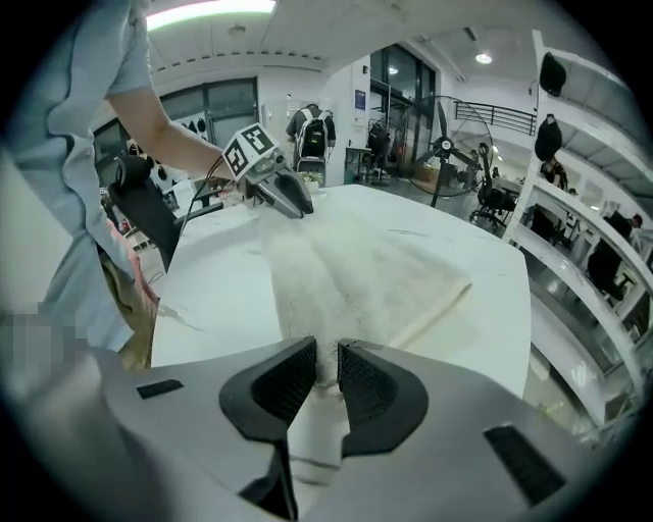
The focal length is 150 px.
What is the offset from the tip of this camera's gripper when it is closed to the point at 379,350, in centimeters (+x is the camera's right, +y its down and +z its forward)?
(3.7, -0.3, -2.6)

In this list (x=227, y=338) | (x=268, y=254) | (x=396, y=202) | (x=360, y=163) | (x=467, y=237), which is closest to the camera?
(x=227, y=338)

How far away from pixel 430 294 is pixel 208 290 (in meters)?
0.274

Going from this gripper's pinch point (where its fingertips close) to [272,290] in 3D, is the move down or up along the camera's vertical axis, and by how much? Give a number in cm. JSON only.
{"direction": "up", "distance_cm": 2.4}

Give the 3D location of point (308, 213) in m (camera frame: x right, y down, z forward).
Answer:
(-0.039, -0.104, 0.305)

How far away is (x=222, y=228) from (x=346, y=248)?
28.8 centimetres

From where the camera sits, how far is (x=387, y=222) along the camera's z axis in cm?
32.7

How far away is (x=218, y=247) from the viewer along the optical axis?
0.818 ft

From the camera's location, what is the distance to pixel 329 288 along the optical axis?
0.165 meters

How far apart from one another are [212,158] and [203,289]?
0.857 feet

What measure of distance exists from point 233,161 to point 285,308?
0.265 meters

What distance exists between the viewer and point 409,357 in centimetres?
6.6

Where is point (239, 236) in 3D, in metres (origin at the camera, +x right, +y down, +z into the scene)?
(-0.175, -0.057, 0.279)

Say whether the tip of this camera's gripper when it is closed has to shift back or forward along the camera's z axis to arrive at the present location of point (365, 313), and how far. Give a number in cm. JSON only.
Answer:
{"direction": "forward", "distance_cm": 3.6}

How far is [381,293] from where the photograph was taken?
164 mm

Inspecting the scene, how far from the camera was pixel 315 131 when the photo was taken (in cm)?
128.4

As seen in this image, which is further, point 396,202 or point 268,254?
point 396,202

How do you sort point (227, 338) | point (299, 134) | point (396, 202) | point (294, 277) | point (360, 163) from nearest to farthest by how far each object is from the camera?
point (227, 338)
point (294, 277)
point (396, 202)
point (299, 134)
point (360, 163)

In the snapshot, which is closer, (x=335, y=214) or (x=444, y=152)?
(x=335, y=214)

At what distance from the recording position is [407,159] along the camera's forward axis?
4.141 m

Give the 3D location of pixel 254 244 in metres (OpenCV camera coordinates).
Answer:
(-0.127, -0.035, 0.251)

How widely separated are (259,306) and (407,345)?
0.495 ft

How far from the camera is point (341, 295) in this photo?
0.520ft

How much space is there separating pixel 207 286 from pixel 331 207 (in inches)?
13.23

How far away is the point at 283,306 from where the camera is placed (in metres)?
0.148

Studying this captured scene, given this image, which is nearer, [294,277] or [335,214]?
[294,277]

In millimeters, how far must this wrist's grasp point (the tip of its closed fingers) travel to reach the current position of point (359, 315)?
50
